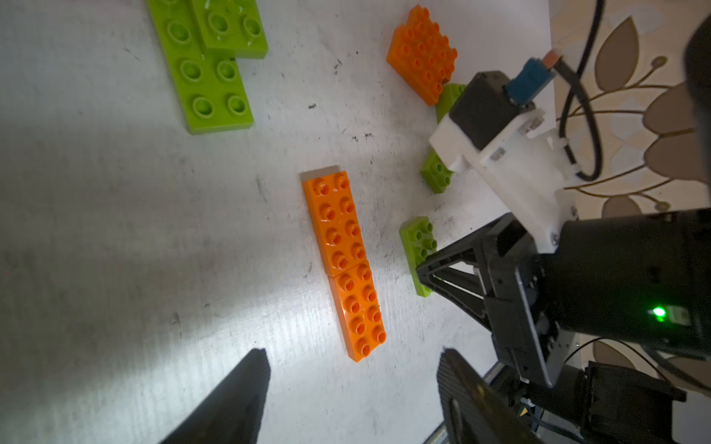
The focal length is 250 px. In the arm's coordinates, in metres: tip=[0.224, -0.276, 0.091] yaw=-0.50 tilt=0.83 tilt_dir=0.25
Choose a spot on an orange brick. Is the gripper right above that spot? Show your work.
Orange brick: pixel (351, 285)
Spot straight below the gripper: (276, 313)
Gap right in the picture ≈ 0.048 m
Gap up in the picture ≈ 0.012 m
Picture right, in the arm's axes = (cos(yaw), sin(yaw)) = (cos(-0.50), sin(-0.50)) = (0.878, -0.479)
Picture up, in the arm's axes = (-sin(yaw), cos(yaw)) = (0.479, 0.878)
Move = gap right · picture right + gap up · picture up = 0.048 · (0.878, -0.479) + 0.012 · (0.479, 0.878) = (0.048, -0.012) m
Target = tip + move = (0.224, -0.276) + (0.048, -0.012) = (0.272, -0.288) m
Distance to move = √(0.048² + (-0.012)²) = 0.049 m
Lined up (within 0.02 m)? 0.049 ≥ 0.02, so no
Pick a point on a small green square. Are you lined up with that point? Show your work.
Small green square: pixel (228, 20)
Spot straight below the gripper: (276, 313)
Gap right in the picture ≈ -0.037 m
Gap up in the picture ≈ 0.141 m
Picture right, in the arm's axes = (cos(yaw), sin(yaw)) = (cos(-0.50), sin(-0.50)) = (0.878, -0.479)
Picture up, in the arm's axes = (-sin(yaw), cos(yaw)) = (0.479, 0.878)
Move = gap right · picture right + gap up · picture up = -0.037 · (0.878, -0.479) + 0.141 · (0.479, 0.878) = (0.035, 0.142) m
Target = tip + move = (0.224, -0.276) + (0.035, 0.142) = (0.259, -0.134) m
Distance to move = √(0.035² + 0.142²) = 0.146 m
Lined up (within 0.02 m)? 0.146 ≥ 0.02, so no
